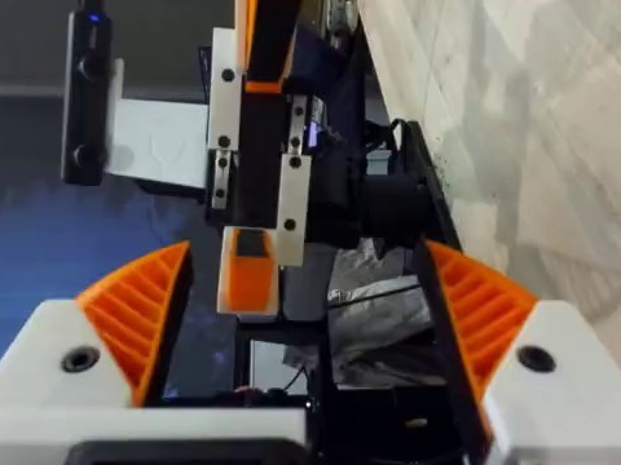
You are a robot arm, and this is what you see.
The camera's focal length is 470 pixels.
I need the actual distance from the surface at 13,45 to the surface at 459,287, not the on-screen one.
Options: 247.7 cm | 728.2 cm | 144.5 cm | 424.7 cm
247.7 cm
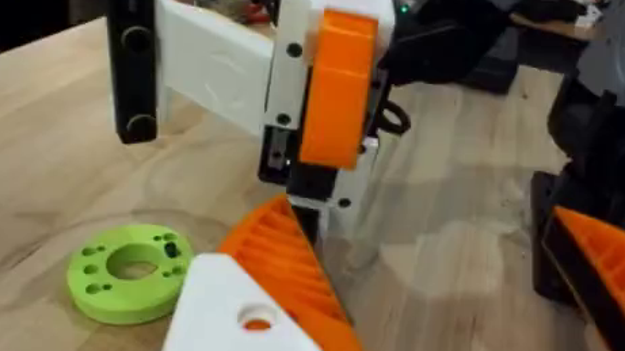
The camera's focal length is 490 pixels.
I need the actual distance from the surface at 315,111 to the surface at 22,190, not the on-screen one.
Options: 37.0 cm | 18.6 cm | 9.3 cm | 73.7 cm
37.0 cm
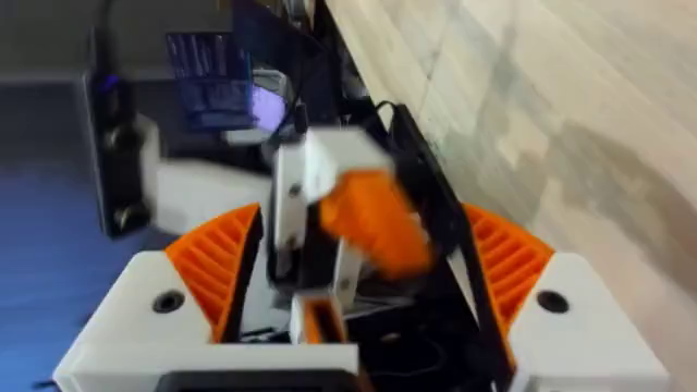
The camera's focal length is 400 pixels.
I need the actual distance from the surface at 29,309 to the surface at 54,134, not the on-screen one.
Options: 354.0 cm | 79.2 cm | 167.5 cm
79.2 cm
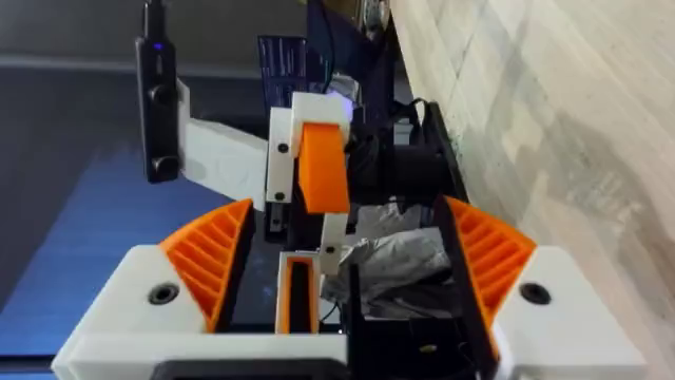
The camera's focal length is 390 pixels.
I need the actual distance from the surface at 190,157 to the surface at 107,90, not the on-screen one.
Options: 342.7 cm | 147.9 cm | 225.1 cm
225.1 cm
